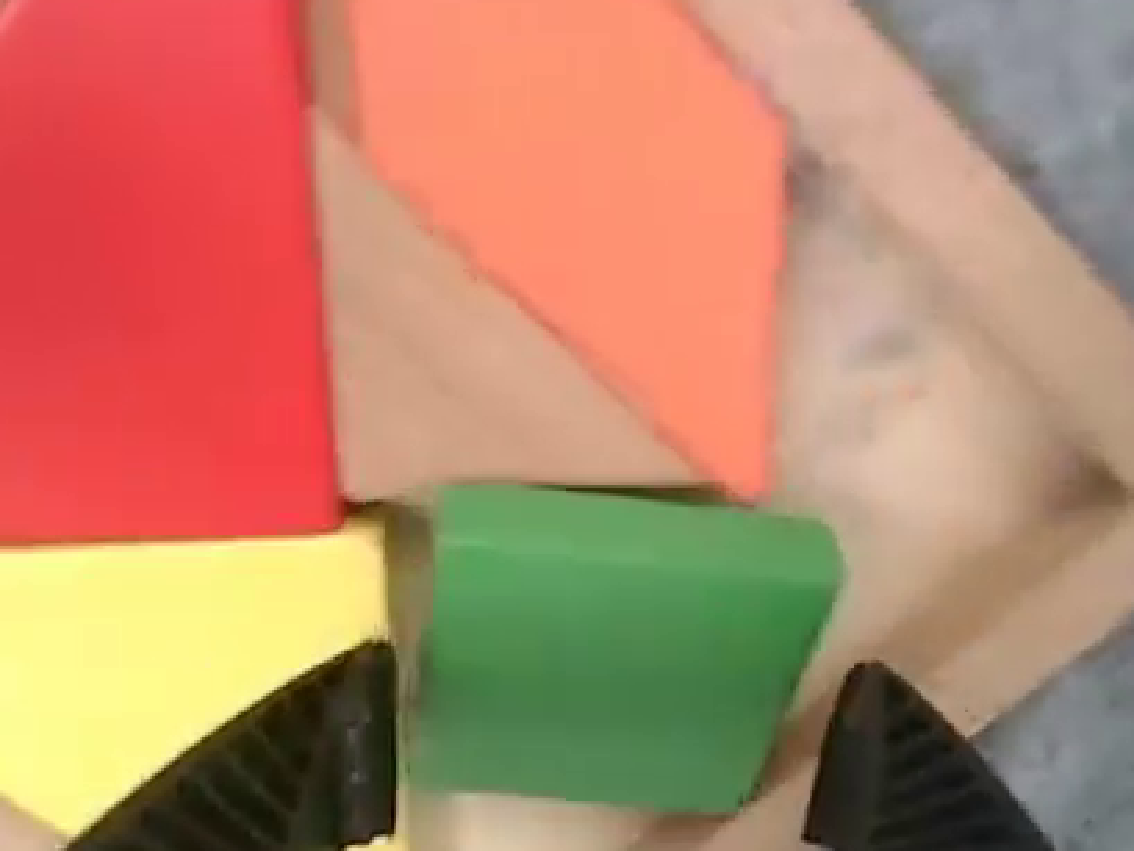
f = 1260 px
Which horizontal direction does the wooden tray at x=1016, y=469 take toward the small green square in this image, right or left?
(1) left
(2) right
1

If the fingers spread to 1.9 cm, is the small green square narrow enough for them?
(1) No
(2) Yes
1

vertically in the picture, does the wooden tray at x=1016, y=469 go down or up to reach the small green square?
(1) down
(2) up
1

